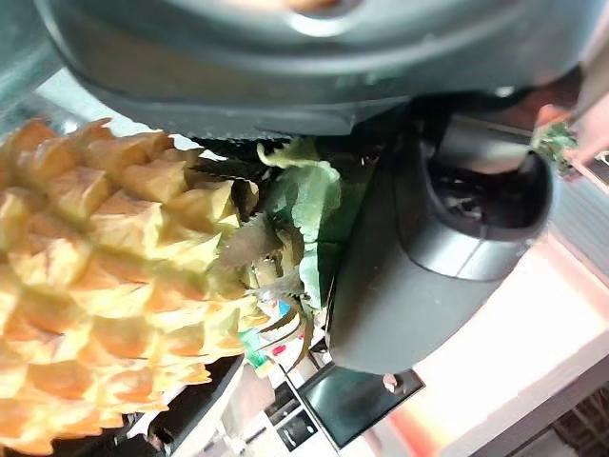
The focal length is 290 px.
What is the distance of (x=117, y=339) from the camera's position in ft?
0.285

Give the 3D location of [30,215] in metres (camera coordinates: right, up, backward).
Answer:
(-0.079, 0.007, -0.079)

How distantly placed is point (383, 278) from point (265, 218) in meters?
0.038

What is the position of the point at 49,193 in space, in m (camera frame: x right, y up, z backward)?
(-0.077, 0.014, -0.082)

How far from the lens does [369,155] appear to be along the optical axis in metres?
0.074

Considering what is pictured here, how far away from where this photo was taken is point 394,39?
0.044m

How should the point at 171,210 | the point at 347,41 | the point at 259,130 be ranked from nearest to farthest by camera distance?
the point at 347,41, the point at 259,130, the point at 171,210

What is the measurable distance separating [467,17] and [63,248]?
103 millimetres

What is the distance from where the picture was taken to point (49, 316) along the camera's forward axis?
81mm

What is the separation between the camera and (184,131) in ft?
0.217

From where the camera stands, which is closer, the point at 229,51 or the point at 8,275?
the point at 229,51

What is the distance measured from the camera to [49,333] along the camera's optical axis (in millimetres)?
80

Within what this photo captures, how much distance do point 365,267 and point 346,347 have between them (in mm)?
33

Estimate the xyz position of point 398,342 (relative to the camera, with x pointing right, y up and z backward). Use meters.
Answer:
(0.022, -0.028, -0.080)

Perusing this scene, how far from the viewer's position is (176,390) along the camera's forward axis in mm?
113

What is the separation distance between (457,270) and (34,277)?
10.6cm

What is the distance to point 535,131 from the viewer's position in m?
0.052

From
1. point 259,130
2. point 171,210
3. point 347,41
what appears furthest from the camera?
point 171,210

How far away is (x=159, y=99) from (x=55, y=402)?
94mm

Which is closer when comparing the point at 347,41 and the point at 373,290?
the point at 347,41

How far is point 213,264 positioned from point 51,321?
0.150ft

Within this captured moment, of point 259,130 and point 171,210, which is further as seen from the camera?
point 171,210

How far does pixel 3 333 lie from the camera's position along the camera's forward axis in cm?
7.5
